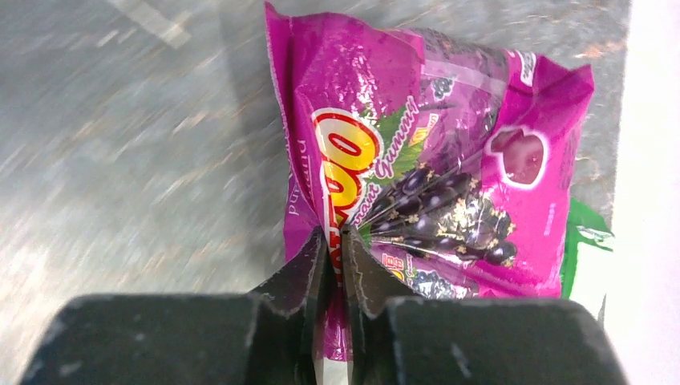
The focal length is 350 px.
fingertips to the glossy purple grape-printed pouch at <433, 120> along approach axis: 1.2 in
gripper lateral delta to the glossy purple grape-printed pouch at <433, 120>: 1.6 in right
